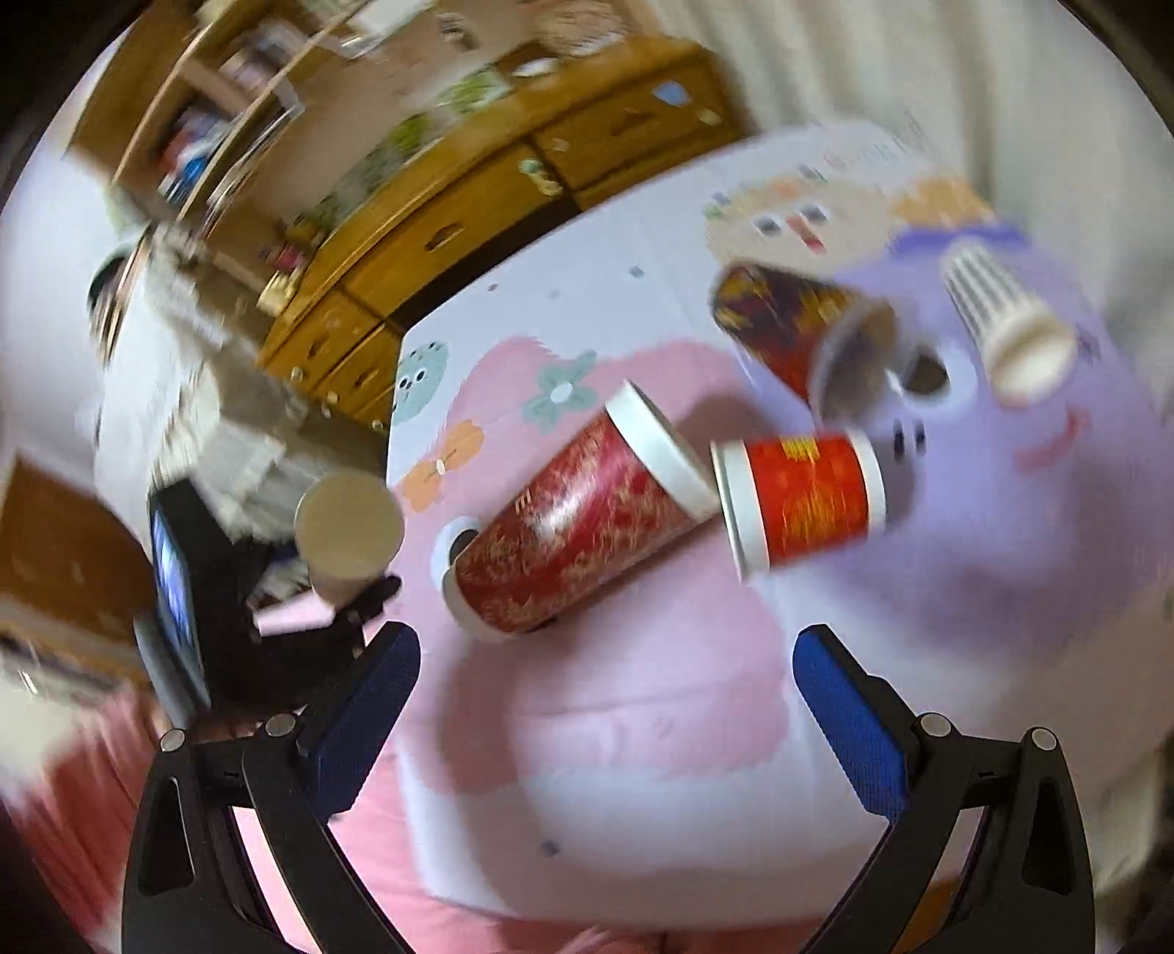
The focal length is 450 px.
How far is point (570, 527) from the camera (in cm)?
22.9
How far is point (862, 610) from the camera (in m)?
0.213
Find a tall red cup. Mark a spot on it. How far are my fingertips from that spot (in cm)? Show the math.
Where the fingertips would meet: pixel (609, 628), depth ≈ 12.9 cm
Tall red cup: pixel (625, 488), depth ≈ 21.7 cm
Forward = object depth − fingertip depth = 21.7 − 12.9 = 8.8 cm
Right of the fingertips ≈ 0.8 cm
Down from the fingertips ≈ -4.4 cm
Distance = √(forward² + right² + down²) = √(8.8² + 0.8² + (-4.4)²) = 9.9 cm
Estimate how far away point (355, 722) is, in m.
0.074
